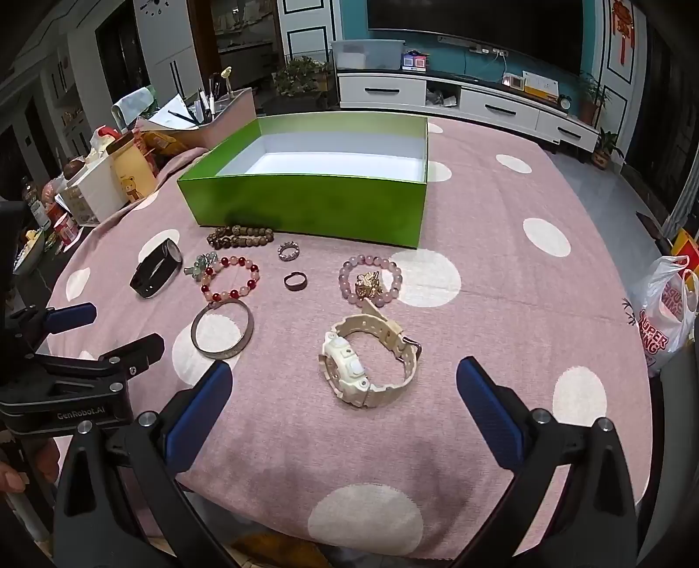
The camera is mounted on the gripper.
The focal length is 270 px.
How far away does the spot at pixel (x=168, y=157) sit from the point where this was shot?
475 millimeters
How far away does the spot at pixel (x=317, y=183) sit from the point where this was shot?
225 millimeters
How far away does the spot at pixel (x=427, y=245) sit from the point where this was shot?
261 millimeters
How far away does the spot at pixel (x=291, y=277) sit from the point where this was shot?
247 millimeters
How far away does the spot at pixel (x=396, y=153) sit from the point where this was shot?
376 millimeters
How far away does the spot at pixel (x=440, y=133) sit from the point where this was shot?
455 millimeters
